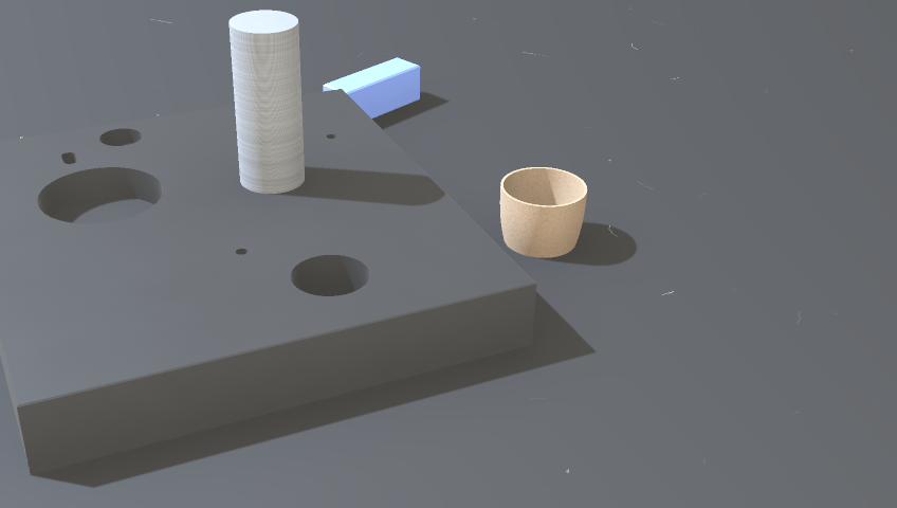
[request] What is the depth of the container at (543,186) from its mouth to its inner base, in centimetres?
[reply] 2 cm
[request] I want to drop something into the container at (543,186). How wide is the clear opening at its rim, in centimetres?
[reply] 3 cm
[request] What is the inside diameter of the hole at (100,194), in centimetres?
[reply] 5 cm
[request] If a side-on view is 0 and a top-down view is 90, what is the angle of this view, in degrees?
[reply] 31°
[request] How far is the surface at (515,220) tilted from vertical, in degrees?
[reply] 3°
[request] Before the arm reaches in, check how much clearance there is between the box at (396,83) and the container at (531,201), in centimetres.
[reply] 12 cm
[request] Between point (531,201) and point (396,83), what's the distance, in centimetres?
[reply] 13 cm
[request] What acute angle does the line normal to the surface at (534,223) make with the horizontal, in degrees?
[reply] 3°
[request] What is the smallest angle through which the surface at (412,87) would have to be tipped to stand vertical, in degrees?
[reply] 0°
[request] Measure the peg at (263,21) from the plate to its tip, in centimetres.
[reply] 7 cm
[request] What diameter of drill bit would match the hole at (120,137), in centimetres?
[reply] 2 cm
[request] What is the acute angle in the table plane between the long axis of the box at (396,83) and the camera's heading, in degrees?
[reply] 41°
